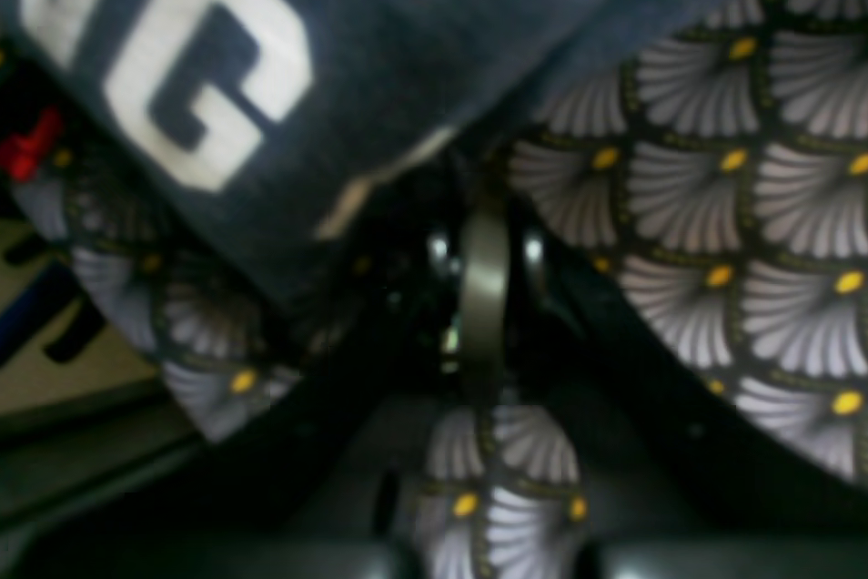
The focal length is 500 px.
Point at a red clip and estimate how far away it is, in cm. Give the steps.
Pixel: (25, 144)
Opposite edges: (6, 173), (50, 105)
Size in the image = √((50 - 6)² + (173 - 105)²) = 81 px
True size ≈ 2.0 cm
Distance from the camera = focal length · true size / size in the image = 500 · 2.0 / 81 = 12.3 cm
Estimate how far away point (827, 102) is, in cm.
11.1
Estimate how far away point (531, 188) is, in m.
0.117
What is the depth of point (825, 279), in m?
0.111
